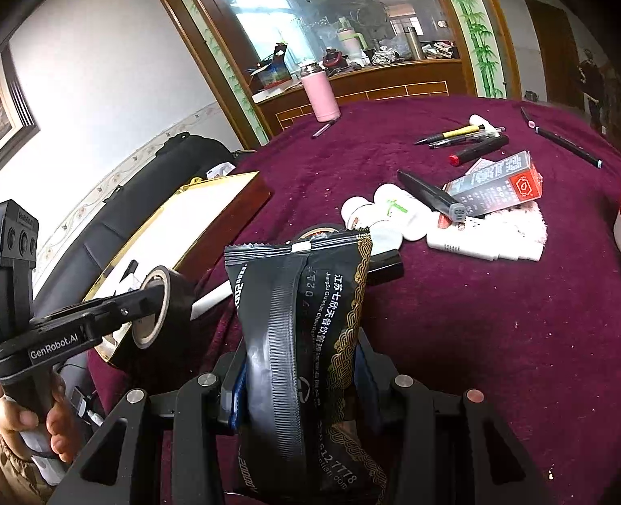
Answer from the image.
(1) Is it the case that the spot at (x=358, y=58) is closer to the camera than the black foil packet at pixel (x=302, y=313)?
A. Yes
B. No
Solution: B
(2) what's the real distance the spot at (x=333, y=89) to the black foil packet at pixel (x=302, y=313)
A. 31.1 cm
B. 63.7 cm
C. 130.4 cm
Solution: C
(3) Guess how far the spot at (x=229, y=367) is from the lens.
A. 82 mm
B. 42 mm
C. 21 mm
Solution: A
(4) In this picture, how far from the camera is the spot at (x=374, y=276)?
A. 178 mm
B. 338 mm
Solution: A
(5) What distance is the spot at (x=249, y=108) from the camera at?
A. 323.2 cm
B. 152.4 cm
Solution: B
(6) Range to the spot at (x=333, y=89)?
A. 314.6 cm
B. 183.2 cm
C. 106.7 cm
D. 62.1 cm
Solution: C
